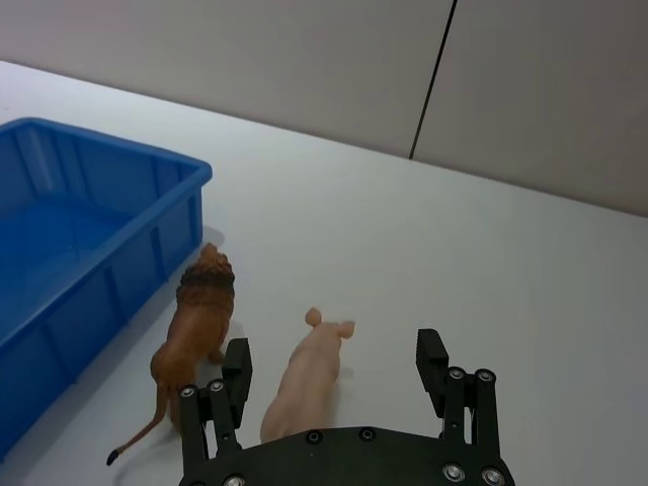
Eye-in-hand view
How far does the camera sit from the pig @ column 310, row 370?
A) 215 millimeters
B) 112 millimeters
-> A
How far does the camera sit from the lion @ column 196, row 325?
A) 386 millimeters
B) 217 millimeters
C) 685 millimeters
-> B
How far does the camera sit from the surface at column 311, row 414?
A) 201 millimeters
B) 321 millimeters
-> A
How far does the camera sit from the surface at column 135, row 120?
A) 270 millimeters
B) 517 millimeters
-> B
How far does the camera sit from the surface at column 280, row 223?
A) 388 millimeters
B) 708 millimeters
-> A
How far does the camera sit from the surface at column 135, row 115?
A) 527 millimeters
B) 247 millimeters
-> A
